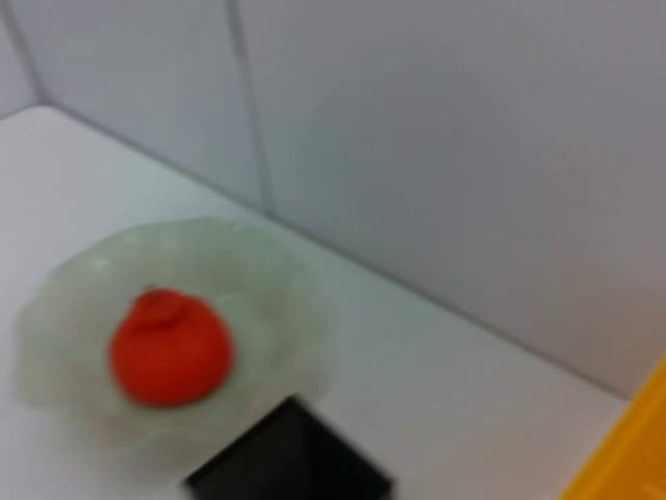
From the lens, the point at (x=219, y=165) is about 59.7 centimeters away.
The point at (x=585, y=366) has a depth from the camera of 44.7 centimeters.
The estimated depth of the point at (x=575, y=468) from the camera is 41.0 centimeters.
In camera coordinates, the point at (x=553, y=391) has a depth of 45.5 centimeters.
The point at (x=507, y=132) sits 37.6 centimeters from the camera.
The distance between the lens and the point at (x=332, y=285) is 53.9 centimeters.
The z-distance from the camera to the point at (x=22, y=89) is 78.3 centimeters.
